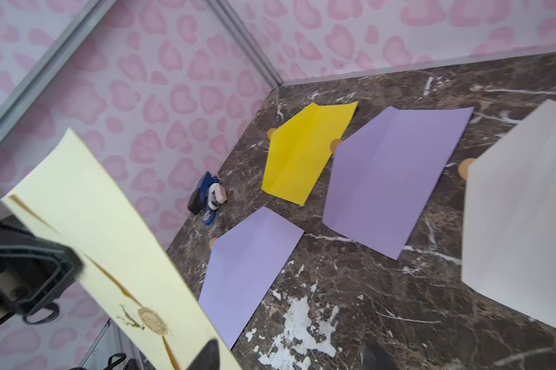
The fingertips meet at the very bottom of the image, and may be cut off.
* **the seal at (153, 322) along-axis offset from fingertips:** 5.2 cm
* **remaining end effector advance to the envelope at (113, 263):** 5.8 cm
* **side offset from the jaws to the seal at (153, 322):** Left 8.6 cm
* **the envelope at (113, 263) left or right of hand:** Left
